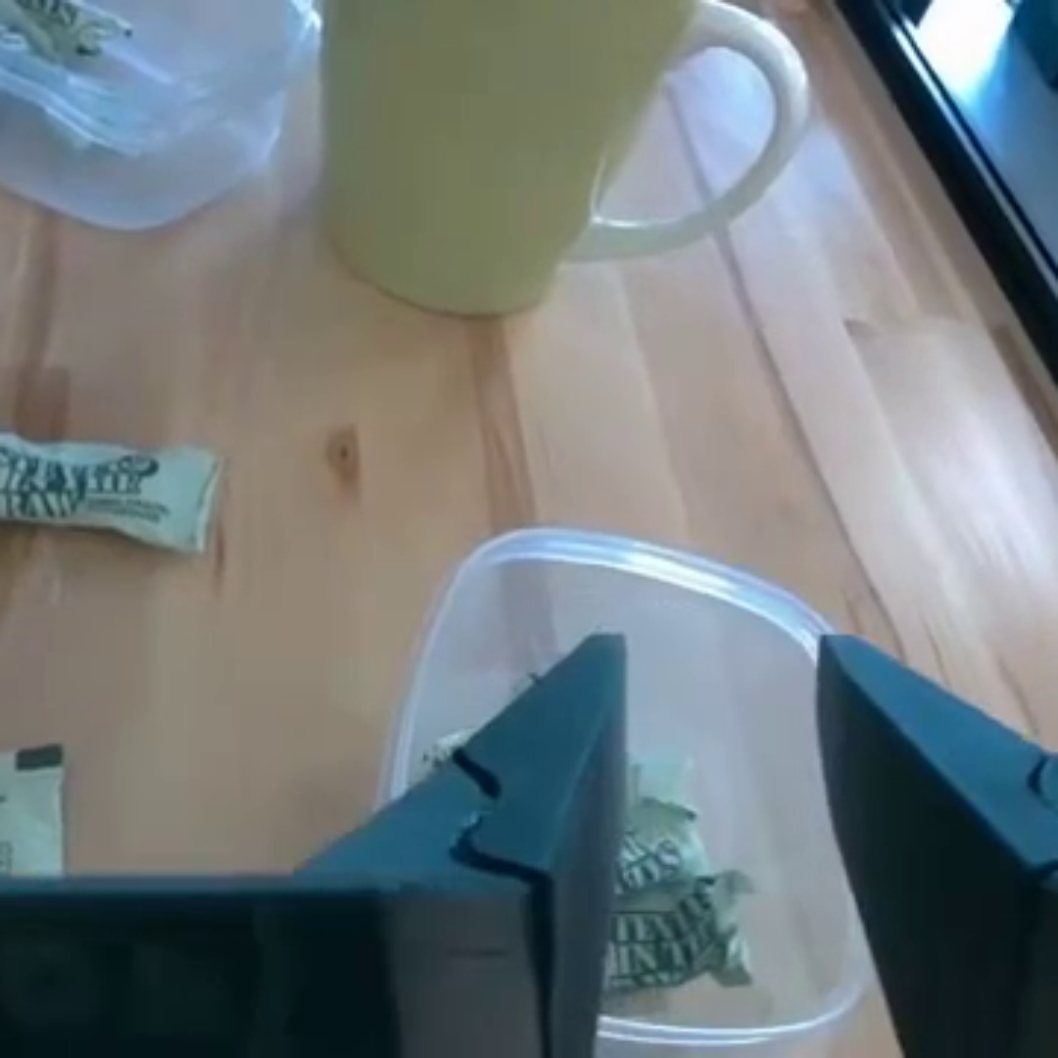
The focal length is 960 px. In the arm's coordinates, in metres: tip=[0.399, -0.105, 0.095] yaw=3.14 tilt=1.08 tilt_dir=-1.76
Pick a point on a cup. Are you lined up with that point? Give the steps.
Cup: at (492, 92)
Where the gripper would land if lowered vertically: (528, 941)
Gap right in the picture ≈ -0.041 m
Gap up in the picture ≈ 0.167 m
Picture right, in the arm's axes = (cos(yaw), sin(yaw)) = (cos(3.14), sin(3.14)) = (-1.000, 0.002)
Picture up, in the arm's axes = (-sin(yaw), cos(yaw)) = (-0.002, -1.000)
Move = gap right × picture right + gap up × picture up = -0.041 × (-1.000, 0.002) + 0.167 × (-0.002, -1.000) = (0.041, -0.167) m
New position = tip + move = (0.399, -0.105) + (0.041, -0.167) = (0.440, -0.272) m
Length of the move = √(0.041² + (-0.167)²) = 0.172 m
Lined up (within 0.02 m)? 0.172 ≥ 0.02, so no
